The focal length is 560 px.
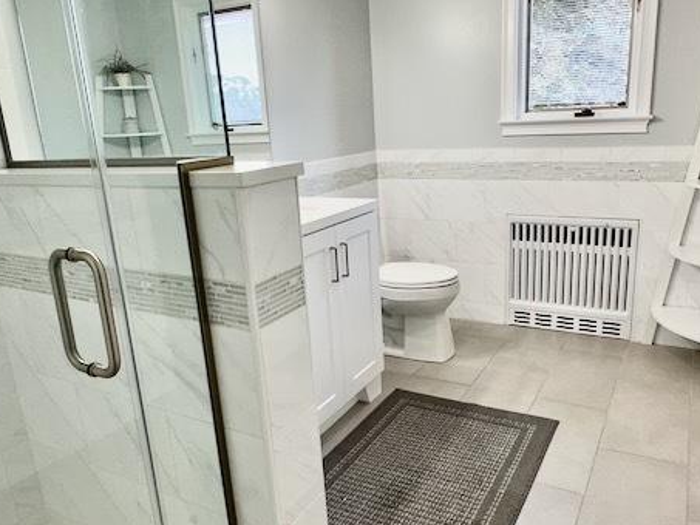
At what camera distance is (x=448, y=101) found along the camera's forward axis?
10.2 ft

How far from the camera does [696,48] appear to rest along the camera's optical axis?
2475 millimetres

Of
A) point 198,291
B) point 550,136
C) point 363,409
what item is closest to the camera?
point 198,291

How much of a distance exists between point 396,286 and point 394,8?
1.59m

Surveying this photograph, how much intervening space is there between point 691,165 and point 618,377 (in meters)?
1.02

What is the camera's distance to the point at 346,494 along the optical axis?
74.8 inches

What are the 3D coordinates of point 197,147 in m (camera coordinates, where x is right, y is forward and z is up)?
(-0.35, 1.31, 0.26)

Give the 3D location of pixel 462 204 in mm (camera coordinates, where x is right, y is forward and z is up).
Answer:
(648, 3205, 330)

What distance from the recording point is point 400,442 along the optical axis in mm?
2166

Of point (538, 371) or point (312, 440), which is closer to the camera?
point (312, 440)

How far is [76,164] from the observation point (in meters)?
1.50

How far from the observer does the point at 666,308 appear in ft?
8.88

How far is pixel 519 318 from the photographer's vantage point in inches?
126

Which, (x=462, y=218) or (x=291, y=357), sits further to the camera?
(x=462, y=218)

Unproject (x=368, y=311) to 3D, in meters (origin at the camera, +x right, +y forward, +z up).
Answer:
(0.08, 2.31, -0.20)

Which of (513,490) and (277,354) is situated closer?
(277,354)

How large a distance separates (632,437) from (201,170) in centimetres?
186

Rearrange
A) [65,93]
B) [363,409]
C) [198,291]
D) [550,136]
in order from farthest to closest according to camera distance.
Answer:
[550,136], [363,409], [65,93], [198,291]

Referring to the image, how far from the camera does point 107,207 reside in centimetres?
133

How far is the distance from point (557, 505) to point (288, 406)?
1052 mm

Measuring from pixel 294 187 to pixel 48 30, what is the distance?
0.92 m

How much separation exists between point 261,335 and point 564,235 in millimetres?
2268

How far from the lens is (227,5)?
2.35 metres
